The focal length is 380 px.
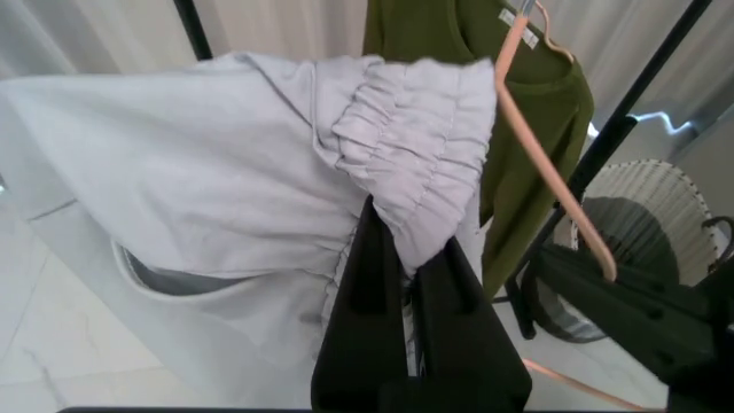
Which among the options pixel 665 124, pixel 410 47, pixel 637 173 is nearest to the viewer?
pixel 410 47

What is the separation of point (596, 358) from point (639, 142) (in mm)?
1102

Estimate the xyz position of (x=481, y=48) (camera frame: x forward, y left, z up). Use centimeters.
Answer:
(49.0, -15.6, 21.6)

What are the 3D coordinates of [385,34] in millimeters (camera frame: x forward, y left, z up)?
(644, -38, 308)

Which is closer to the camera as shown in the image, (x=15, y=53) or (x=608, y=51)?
(x=15, y=53)

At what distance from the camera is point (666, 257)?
101.7 centimetres

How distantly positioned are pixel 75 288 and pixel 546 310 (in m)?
1.571

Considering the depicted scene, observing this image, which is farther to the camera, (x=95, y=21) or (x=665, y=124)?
(x=665, y=124)

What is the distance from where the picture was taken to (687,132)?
169.2cm

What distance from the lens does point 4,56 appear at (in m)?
1.102

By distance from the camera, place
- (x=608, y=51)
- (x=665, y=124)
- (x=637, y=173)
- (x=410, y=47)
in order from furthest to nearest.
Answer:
(x=665, y=124) → (x=608, y=51) → (x=637, y=173) → (x=410, y=47)

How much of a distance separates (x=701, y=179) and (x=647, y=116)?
16.59 inches

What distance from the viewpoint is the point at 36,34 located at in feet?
3.580

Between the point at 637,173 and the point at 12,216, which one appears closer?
the point at 637,173

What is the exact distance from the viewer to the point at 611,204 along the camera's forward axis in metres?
1.166

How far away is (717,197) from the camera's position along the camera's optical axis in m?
1.428

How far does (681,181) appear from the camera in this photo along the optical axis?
0.998 m

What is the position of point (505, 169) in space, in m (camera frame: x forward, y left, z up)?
(0.565, -0.216, 0.063)

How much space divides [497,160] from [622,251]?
0.942 metres

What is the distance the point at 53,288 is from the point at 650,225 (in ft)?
6.533

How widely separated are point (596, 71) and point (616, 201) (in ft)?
2.158

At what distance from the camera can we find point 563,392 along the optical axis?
1087 mm

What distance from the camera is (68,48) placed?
1.122 metres
